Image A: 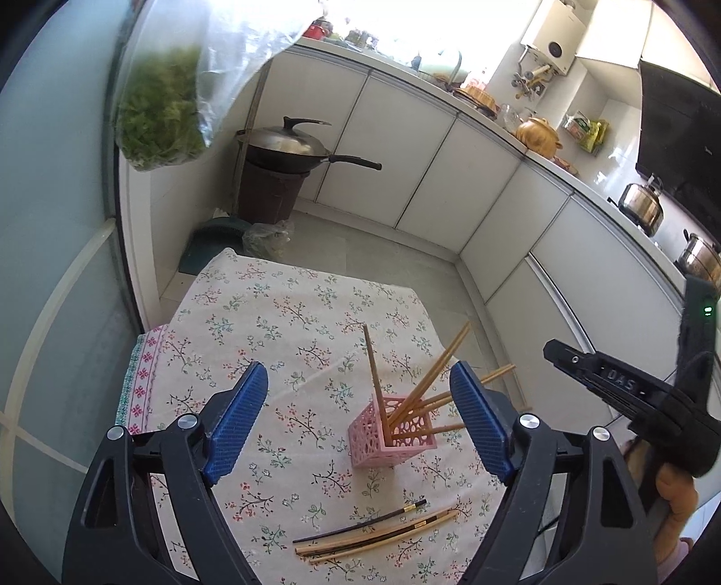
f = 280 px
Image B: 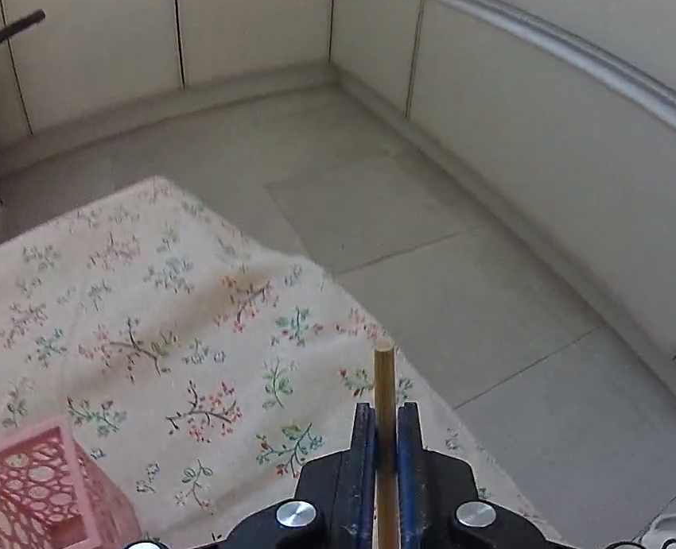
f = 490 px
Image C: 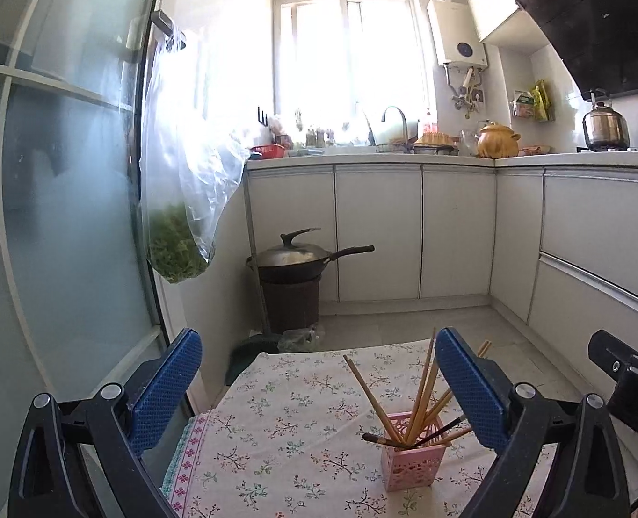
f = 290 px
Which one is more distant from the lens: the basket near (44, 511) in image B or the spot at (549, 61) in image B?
spot at (549, 61) in image B

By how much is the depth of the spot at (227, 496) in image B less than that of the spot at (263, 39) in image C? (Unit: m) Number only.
1.127

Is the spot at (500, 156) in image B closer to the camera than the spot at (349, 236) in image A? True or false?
true

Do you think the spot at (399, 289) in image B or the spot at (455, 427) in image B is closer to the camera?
spot at (455, 427) in image B

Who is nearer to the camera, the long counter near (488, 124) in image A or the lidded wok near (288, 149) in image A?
lidded wok

